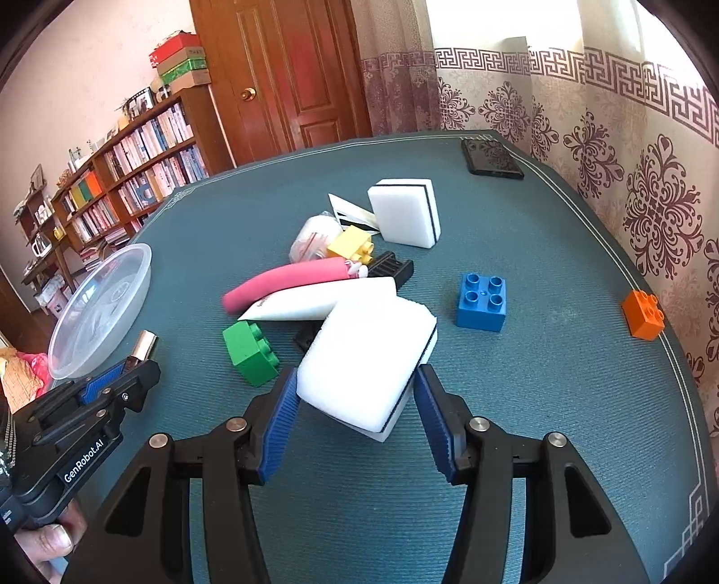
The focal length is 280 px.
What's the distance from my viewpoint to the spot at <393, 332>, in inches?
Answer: 4.4 inches
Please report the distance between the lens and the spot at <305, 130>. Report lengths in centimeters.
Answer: 115.0 centimeters
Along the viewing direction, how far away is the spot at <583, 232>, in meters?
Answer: 0.212 meters
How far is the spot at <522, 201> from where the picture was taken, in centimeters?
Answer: 25.9 centimeters
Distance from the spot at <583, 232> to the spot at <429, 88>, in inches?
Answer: 24.4 inches
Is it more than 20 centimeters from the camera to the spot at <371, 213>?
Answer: yes
